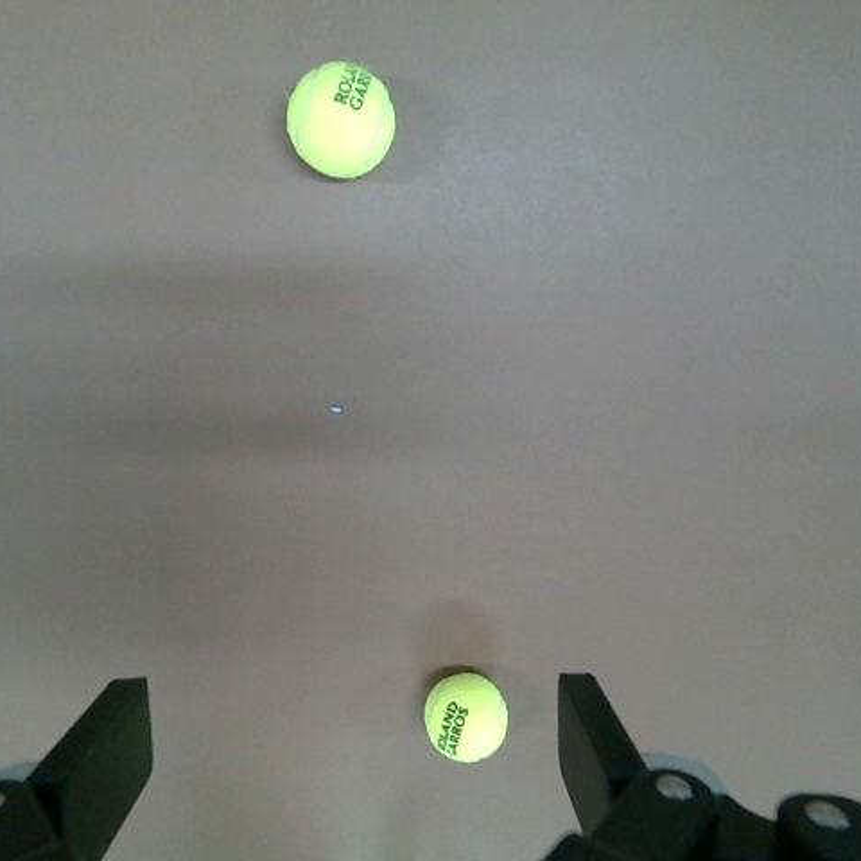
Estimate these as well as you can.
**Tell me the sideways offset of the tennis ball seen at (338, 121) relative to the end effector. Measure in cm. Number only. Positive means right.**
-2.4

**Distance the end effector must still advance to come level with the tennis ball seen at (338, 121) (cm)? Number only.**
28.3

